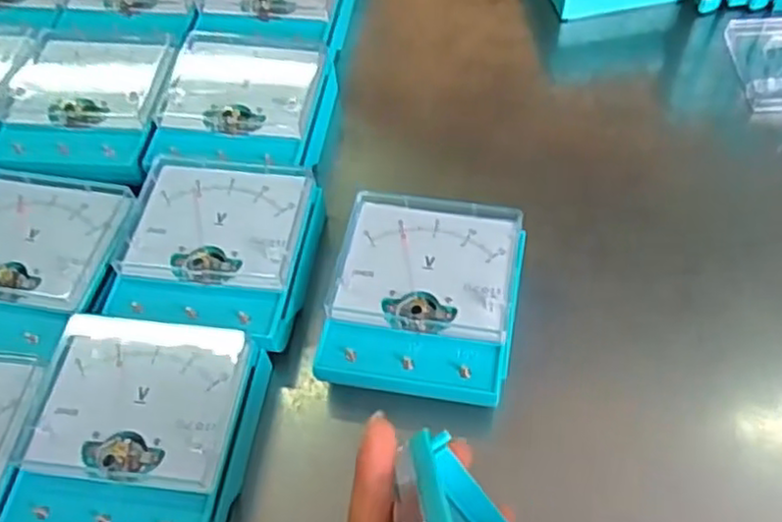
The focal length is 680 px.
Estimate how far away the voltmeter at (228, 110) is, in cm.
46.0
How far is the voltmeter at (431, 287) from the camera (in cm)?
38.9
